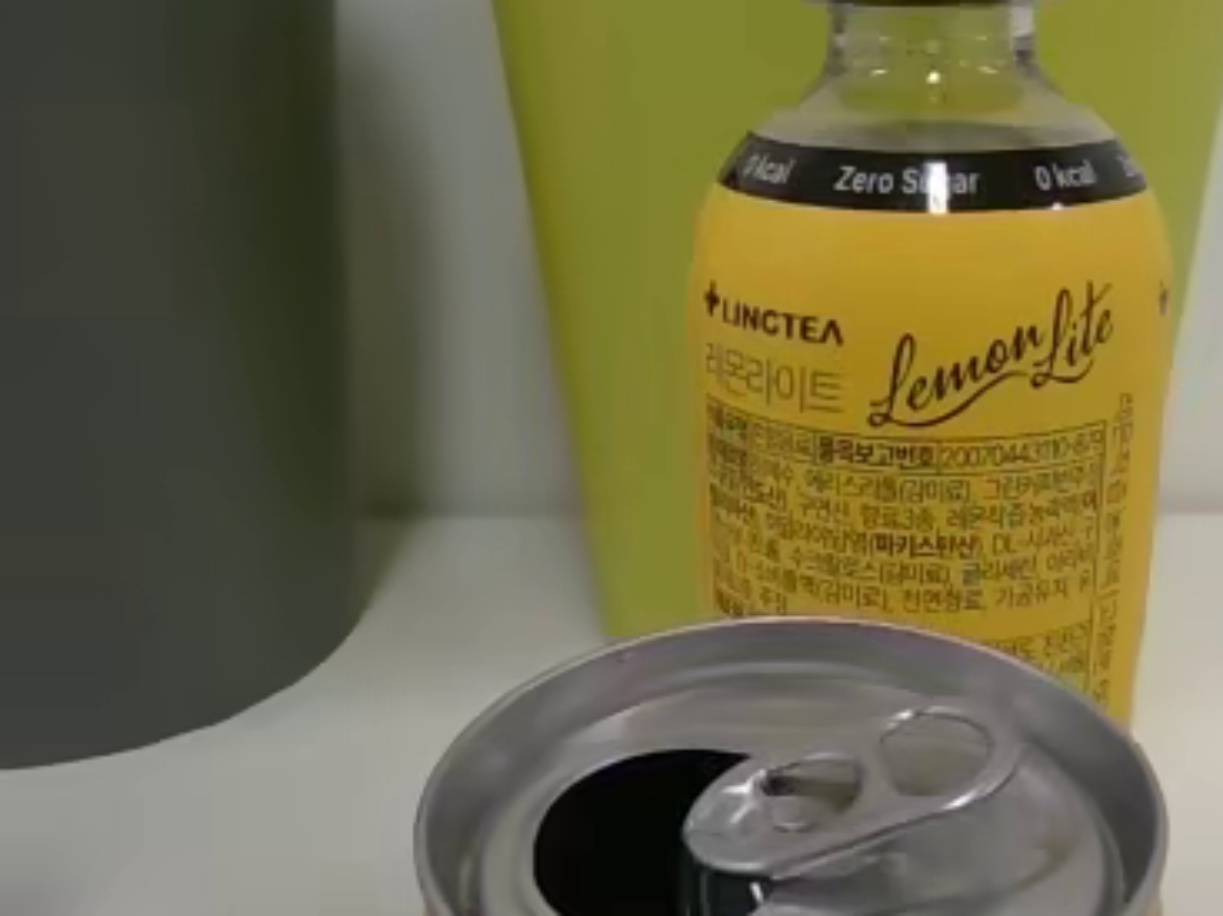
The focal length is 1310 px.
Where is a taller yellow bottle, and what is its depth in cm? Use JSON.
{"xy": [948, 334], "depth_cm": 14.4}
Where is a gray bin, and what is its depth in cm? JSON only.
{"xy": [174, 401], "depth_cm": 32.1}
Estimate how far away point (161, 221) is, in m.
0.30
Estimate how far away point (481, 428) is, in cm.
48.3
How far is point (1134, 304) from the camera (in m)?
0.15
